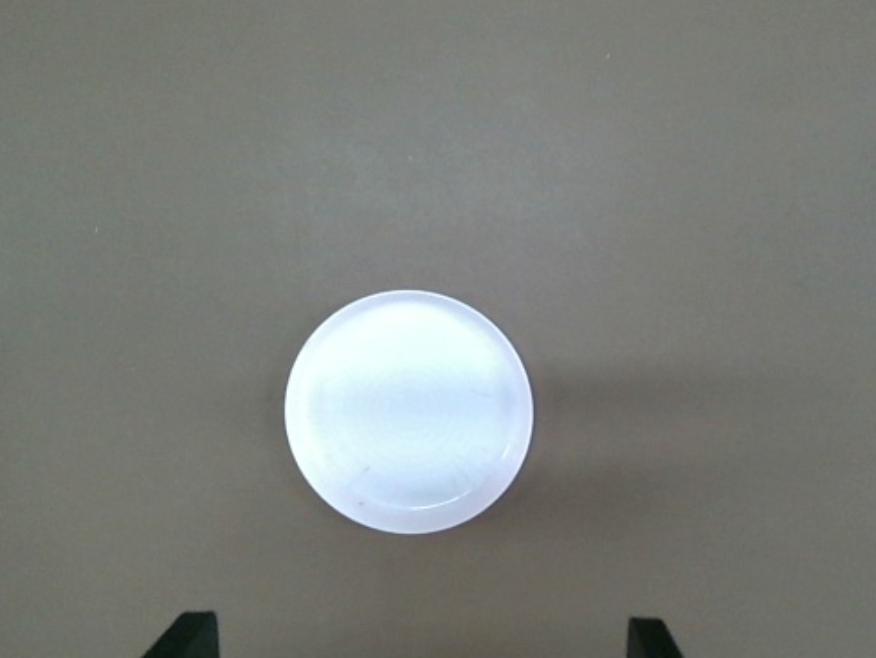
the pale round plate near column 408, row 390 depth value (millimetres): 537
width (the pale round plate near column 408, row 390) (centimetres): 18.6
